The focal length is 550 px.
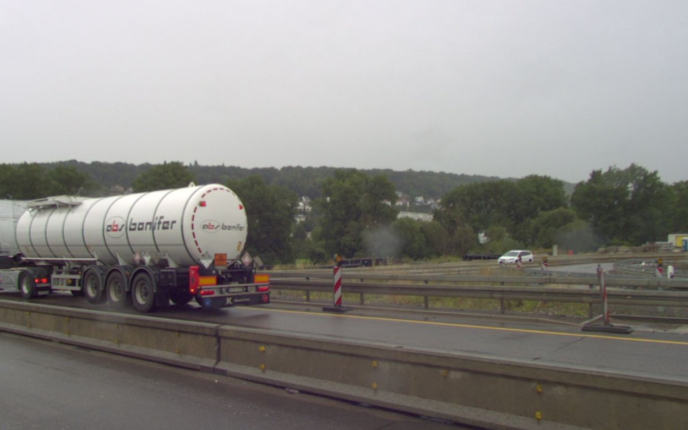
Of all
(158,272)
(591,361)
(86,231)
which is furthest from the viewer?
(86,231)

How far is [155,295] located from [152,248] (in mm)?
1271

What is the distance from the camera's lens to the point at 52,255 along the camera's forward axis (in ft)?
57.9

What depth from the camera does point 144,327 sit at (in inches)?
292

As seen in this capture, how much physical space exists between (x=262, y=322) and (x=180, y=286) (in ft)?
8.12

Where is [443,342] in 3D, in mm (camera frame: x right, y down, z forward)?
(1637, 2066, 9306)

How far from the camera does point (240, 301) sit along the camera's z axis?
1270 cm

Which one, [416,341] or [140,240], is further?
[140,240]

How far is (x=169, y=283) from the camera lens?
13.2 m

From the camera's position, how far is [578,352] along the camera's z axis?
42.2 feet

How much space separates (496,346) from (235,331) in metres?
4.74

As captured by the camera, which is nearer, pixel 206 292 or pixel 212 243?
pixel 212 243

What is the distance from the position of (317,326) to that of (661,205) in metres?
15.8

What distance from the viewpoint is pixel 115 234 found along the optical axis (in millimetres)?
15002

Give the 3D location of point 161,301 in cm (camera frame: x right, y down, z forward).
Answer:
(-470, 217, 1361)

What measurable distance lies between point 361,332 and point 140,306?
6.88 meters

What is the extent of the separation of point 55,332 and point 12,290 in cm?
1191

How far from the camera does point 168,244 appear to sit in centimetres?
1376

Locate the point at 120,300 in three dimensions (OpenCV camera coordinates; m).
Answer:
(-6.12, 2.26, 14.35)

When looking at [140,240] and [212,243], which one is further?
[140,240]

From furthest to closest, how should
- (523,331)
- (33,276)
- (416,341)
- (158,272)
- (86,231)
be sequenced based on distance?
(33,276) → (86,231) → (158,272) → (523,331) → (416,341)

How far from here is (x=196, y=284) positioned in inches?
511

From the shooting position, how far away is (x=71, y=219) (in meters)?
16.7
